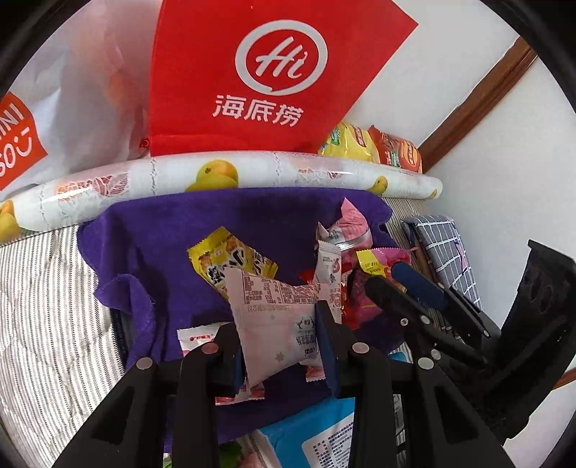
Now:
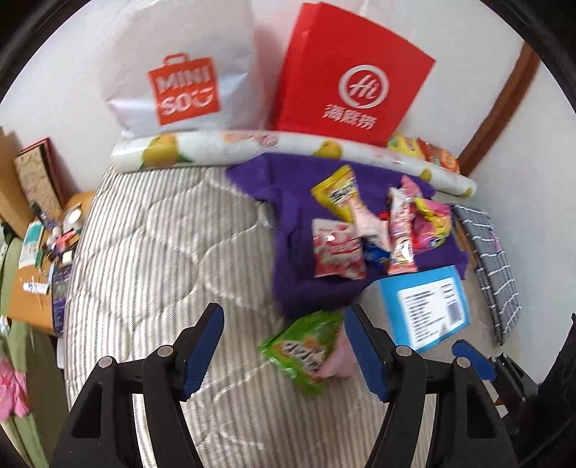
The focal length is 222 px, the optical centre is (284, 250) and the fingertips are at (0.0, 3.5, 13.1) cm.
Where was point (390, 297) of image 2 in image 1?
[291, 456]
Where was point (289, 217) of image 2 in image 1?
[142, 330]
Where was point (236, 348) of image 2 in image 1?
out of view
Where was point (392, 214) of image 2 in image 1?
[317, 282]
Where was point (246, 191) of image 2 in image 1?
[96, 274]
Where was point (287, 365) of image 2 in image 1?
out of view
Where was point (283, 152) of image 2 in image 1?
[140, 196]
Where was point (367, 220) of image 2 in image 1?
[266, 315]
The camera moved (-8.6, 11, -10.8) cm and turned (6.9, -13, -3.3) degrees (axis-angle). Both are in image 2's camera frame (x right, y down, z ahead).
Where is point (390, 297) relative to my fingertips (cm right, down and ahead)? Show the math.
Same point in image 1: (291, 456)
Lens distortion: too large to triangulate
Depth ≈ 19.3 cm
Right of the camera ≈ 10.3 cm
Down from the camera ≈ 4.6 cm
From the fingertips = (right, down, depth) - fingertips = (10.3, 4.6, 19.3) - (0.0, 3.5, 13.1) = (10.3, 1.1, 6.2) cm
Between the fingers? no
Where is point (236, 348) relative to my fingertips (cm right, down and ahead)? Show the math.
Same point in image 1: out of view, so can't triangulate
Depth ≈ 19.4 cm
Right of the camera ≈ -4.6 cm
Down from the camera ≈ 9.4 cm
From the fingertips = (right, down, depth) - fingertips = (-4.6, 9.4, 19.4) - (0.0, 3.5, 13.1) = (-4.6, 5.9, 6.3) cm
Between the fingers? no
